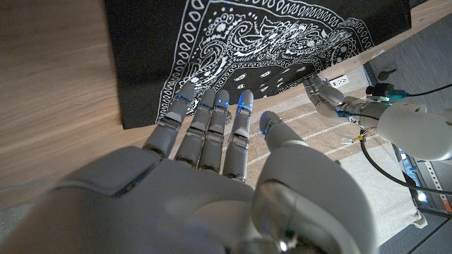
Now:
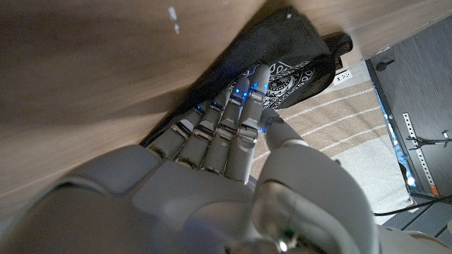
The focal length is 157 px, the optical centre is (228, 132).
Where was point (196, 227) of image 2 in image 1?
moved
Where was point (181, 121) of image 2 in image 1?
moved
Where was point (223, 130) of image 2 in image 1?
moved
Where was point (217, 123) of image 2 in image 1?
moved
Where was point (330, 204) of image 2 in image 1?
on the gripper
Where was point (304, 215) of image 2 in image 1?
moved
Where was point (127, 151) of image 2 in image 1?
on the gripper
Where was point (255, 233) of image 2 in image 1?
moved
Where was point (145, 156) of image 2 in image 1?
on the gripper
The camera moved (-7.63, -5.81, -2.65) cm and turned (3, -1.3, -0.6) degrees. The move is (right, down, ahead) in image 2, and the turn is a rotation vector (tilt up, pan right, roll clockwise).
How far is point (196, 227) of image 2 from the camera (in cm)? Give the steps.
In image 1: it moved, so can't triangulate
Depth by eye ≈ 5.5 cm
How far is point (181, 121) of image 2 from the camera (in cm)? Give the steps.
In image 1: it moved, so can't triangulate
Depth by eye ≈ 10.3 cm
